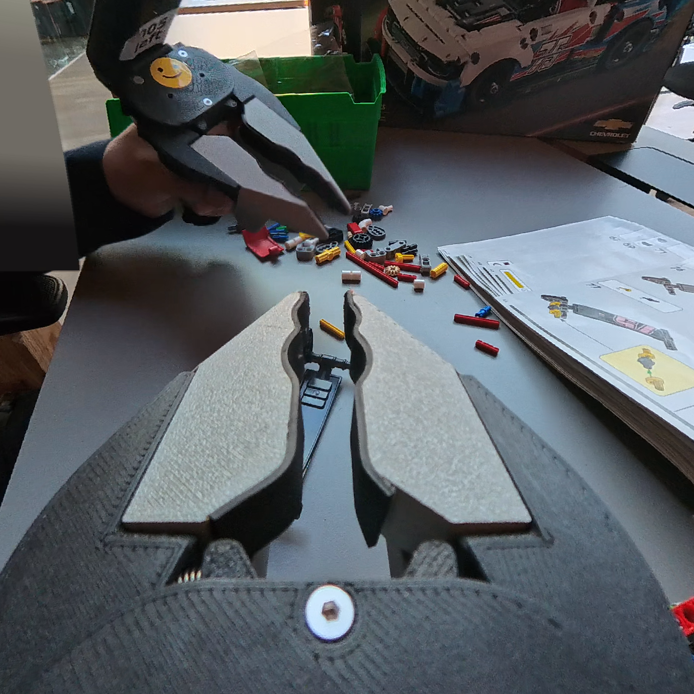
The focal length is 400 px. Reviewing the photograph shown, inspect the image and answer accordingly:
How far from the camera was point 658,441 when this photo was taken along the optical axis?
20.8 cm

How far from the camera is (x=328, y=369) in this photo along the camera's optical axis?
25.8cm

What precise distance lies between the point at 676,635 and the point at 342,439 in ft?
0.591

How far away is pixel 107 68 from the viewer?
241 millimetres

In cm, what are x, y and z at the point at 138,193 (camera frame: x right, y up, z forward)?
(-15.8, 11.6, 29.3)

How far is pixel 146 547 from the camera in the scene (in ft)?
0.196

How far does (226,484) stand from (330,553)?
137 millimetres

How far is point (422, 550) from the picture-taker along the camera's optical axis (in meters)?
0.061

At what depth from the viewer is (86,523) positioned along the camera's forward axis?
62mm

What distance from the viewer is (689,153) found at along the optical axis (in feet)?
1.757

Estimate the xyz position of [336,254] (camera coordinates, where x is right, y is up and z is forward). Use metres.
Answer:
(-0.011, 0.084, 0.360)

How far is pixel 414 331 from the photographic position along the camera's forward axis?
11.56 inches

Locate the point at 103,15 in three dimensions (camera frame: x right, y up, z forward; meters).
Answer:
(-0.136, 0.184, 0.212)

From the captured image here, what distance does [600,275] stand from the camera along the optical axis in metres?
0.332

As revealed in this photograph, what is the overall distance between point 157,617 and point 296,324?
7.6 centimetres

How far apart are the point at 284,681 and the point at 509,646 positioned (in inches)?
1.03
